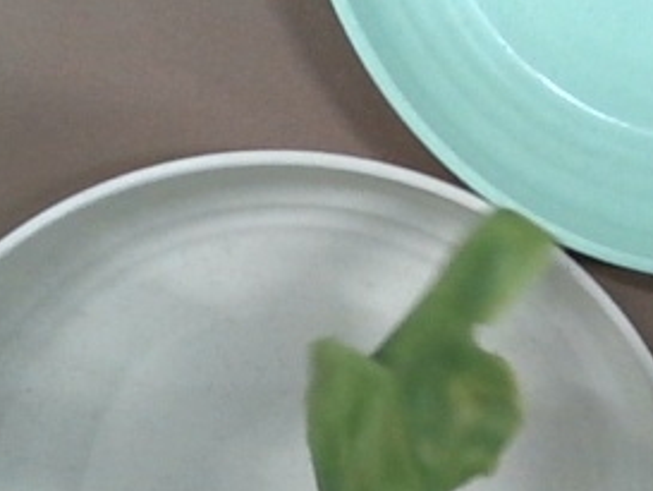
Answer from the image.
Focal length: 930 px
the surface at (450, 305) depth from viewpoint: 147 mm
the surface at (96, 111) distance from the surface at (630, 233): 123 mm
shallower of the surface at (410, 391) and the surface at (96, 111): The surface at (410, 391)
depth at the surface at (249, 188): 201 mm
